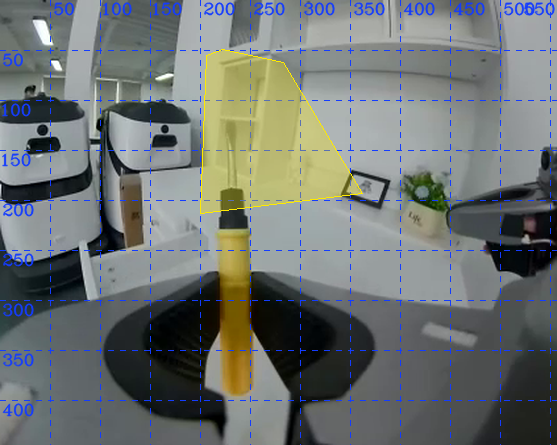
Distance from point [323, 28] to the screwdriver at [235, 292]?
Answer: 101.9 cm.
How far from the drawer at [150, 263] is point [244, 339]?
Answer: 39.1 cm.
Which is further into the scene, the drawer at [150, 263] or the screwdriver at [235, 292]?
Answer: The drawer.
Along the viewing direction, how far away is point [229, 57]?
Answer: 63.7 cm.
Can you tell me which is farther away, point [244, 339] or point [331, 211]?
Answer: Point [331, 211].
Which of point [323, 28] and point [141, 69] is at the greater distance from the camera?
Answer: Point [141, 69].
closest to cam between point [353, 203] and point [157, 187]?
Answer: Point [157, 187].
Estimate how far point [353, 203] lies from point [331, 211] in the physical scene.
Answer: 13.9 cm.
